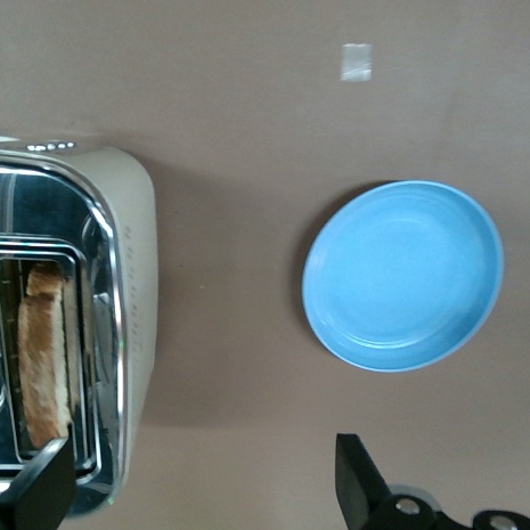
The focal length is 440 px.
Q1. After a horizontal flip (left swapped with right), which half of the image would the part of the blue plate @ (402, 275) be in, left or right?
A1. Left.

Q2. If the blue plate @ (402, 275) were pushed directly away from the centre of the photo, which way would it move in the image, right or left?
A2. Right.

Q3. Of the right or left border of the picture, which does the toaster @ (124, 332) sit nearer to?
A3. Left.

